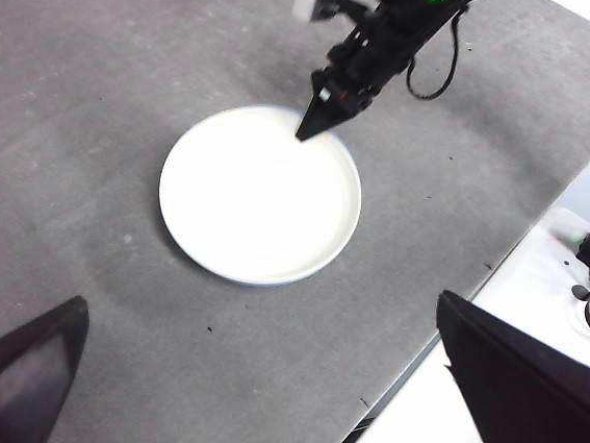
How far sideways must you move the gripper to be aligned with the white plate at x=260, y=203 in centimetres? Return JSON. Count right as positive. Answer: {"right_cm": -0.6}
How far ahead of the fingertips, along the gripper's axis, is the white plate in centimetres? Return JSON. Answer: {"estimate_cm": 38.6}
